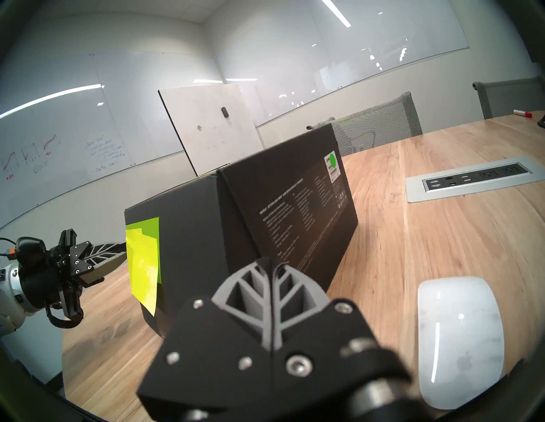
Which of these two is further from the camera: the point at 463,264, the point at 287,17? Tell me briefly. Farther: the point at 287,17
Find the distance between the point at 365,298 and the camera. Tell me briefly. Somewhere near 7 in.
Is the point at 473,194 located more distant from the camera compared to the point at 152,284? yes
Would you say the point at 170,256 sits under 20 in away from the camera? yes
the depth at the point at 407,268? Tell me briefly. 8 in, roughly.
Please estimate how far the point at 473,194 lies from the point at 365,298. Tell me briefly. 9 in or so.
